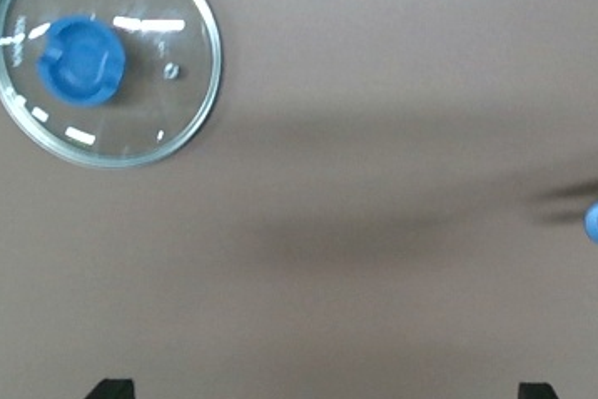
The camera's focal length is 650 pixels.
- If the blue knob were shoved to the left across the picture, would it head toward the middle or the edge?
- the edge
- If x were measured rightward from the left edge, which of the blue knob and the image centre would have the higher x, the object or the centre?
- the centre
